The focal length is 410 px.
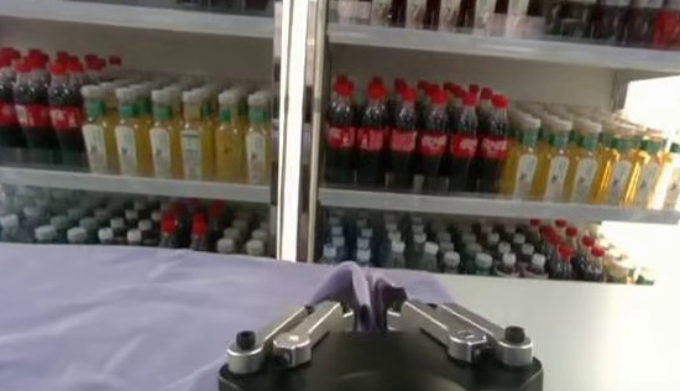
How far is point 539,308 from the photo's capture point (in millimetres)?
368

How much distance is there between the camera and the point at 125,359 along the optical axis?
27.9 centimetres

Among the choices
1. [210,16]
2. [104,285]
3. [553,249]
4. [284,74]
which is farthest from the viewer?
[553,249]

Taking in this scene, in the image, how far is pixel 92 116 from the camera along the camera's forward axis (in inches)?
36.65

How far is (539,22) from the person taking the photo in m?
0.87

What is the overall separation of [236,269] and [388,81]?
93.2 centimetres

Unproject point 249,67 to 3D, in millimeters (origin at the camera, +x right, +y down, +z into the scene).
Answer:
(-266, -375, 1226)

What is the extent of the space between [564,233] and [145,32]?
1.30 m

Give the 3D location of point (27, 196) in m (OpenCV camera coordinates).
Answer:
(-0.846, 0.002, 1.140)

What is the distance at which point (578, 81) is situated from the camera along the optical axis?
121.4 centimetres

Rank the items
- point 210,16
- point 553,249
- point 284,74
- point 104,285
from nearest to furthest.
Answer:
1. point 104,285
2. point 284,74
3. point 210,16
4. point 553,249

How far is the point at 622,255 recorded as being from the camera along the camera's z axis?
1025mm

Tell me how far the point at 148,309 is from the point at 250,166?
62.9 centimetres

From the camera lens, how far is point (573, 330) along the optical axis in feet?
1.11

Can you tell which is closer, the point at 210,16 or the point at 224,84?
the point at 210,16

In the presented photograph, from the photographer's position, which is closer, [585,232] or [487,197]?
[487,197]

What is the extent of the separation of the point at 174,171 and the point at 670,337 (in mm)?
925

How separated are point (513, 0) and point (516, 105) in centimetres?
33.9

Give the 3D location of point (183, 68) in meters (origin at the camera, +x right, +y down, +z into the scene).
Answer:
(-0.458, -0.371, 1.230)

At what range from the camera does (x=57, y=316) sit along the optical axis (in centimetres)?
32.2

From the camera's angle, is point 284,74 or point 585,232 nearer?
point 284,74

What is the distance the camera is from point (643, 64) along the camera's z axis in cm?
87.6

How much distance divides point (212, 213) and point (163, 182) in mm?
188
